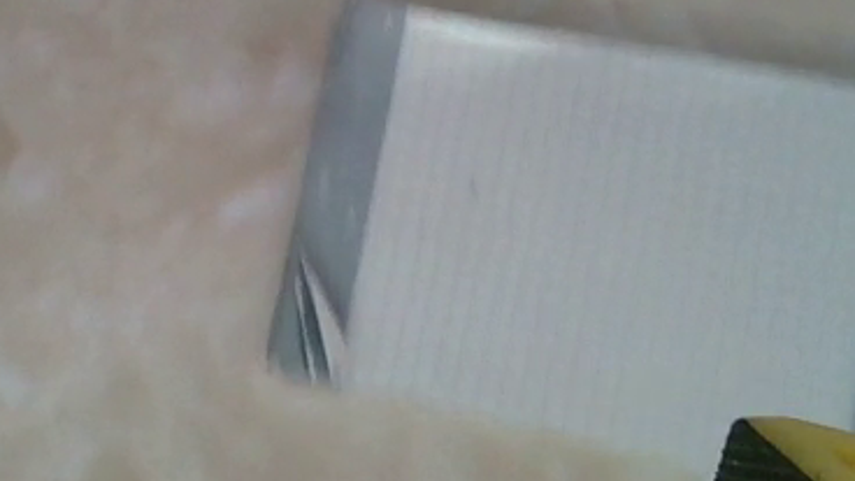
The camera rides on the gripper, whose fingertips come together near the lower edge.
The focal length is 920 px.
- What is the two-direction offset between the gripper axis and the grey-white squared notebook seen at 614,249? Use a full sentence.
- Aligning the claw with the grey-white squared notebook seen at 614,249 in the end effector's frame takes 65mm right and 48mm down.
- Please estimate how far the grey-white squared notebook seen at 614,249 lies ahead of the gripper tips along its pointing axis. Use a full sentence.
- Ignoring sideways offset, the grey-white squared notebook seen at 614,249 is ahead of the fingertips along the tool axis by 111mm.
